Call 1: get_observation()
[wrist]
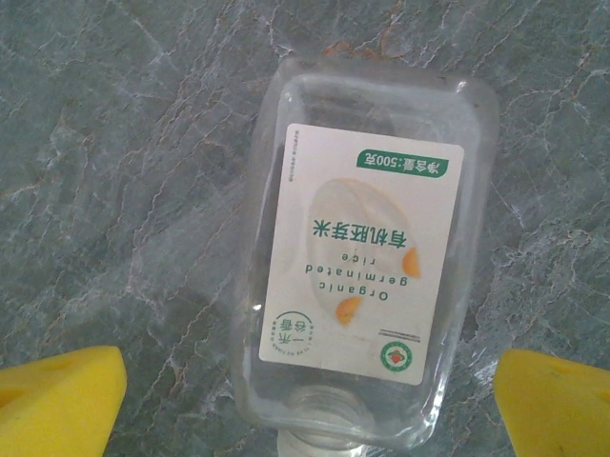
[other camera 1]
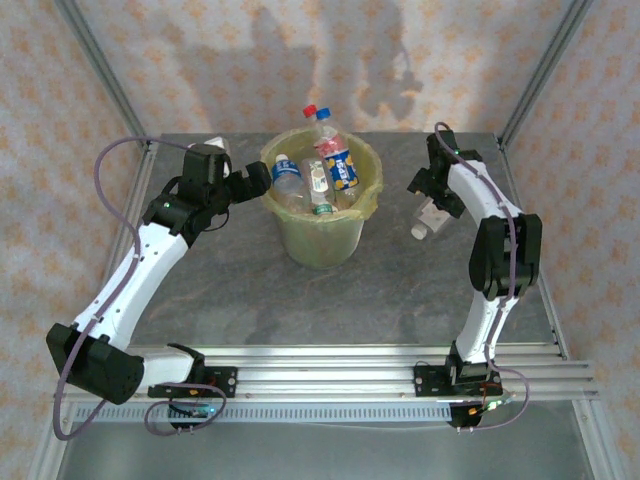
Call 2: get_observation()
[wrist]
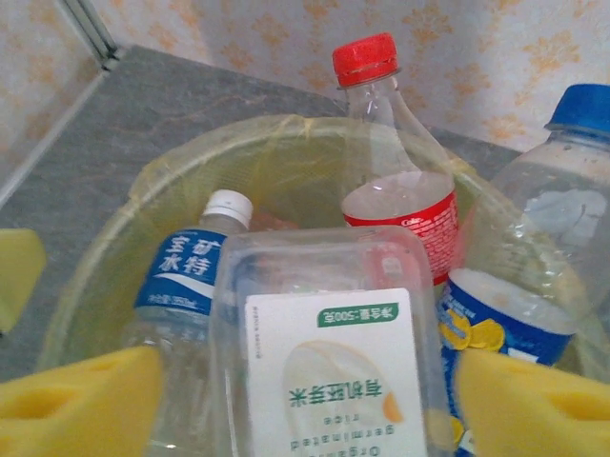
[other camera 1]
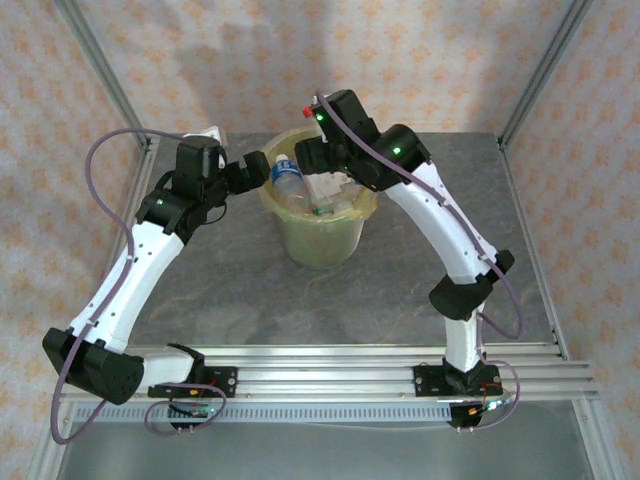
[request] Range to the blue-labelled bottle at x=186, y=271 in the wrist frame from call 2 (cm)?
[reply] I'd estimate 19.5 centimeters.
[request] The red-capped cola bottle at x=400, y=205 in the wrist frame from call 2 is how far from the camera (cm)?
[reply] I'd say 18.4 centimeters.
